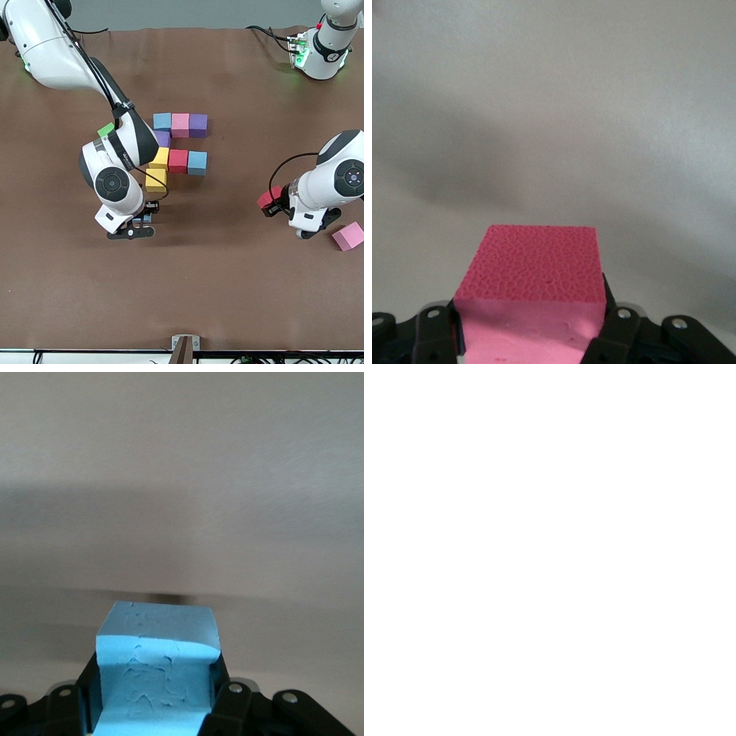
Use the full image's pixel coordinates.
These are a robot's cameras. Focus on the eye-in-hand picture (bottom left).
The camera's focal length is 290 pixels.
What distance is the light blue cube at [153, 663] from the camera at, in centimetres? 13.3 centimetres
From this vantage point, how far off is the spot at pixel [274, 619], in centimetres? 22.2 centimetres
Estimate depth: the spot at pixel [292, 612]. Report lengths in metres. 0.221 metres
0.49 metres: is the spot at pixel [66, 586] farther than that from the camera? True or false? false
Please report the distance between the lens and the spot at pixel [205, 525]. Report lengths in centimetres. 20.8 centimetres
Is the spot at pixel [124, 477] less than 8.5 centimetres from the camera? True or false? false
